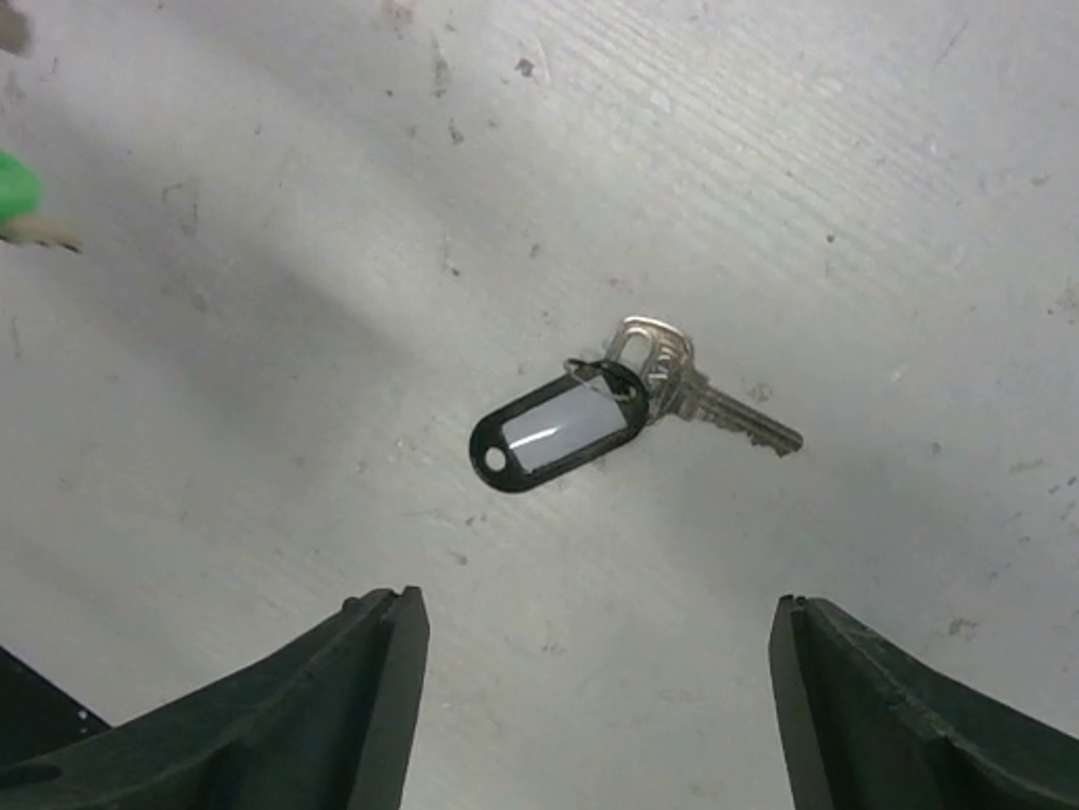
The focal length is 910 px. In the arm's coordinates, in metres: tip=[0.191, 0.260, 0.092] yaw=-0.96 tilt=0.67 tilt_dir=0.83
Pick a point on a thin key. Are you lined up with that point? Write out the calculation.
Thin key: at (648, 343)
Going straight down, the gripper lands at: (655, 497)
Offset right in the image ~ -0.002 m
Offset up in the image ~ 0.039 m
Image right, in the arm's axes = (cos(yaw), sin(yaw)) = (cos(-0.96), sin(-0.96)) = (0.574, -0.819)
Image up, in the arm's axes = (-sin(yaw), cos(yaw)) = (0.819, 0.574)
Move = offset right * image right + offset up * image up = -0.002 * (0.574, -0.819) + 0.039 * (0.819, 0.574) = (0.031, 0.024) m
New position = tip + move = (0.191, 0.260) + (0.031, 0.024) = (0.222, 0.284) m
Distance to move = sqrt(0.031**2 + 0.024**2) = 0.039 m
Lined up (within 0.02 m)? 0.039 >= 0.02, so no
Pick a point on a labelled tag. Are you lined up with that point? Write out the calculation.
Labelled tag: at (579, 416)
Going straight down, the gripper lands at: (655, 497)
Offset right in the image ~ -0.019 m
Offset up in the image ~ 0.020 m
Image right, in the arm's axes = (cos(yaw), sin(yaw)) = (cos(-0.96), sin(-0.96)) = (0.574, -0.819)
Image up, in the arm's axes = (-sin(yaw), cos(yaw)) = (0.819, 0.574)
Move = offset right * image right + offset up * image up = -0.019 * (0.574, -0.819) + 0.020 * (0.819, 0.574) = (0.005, 0.027) m
New position = tip + move = (0.191, 0.260) + (0.005, 0.027) = (0.196, 0.287) m
Distance to move = sqrt(0.005**2 + 0.027**2) = 0.027 m
Lined up (within 0.02 m)? 0.027 >= 0.02, so no
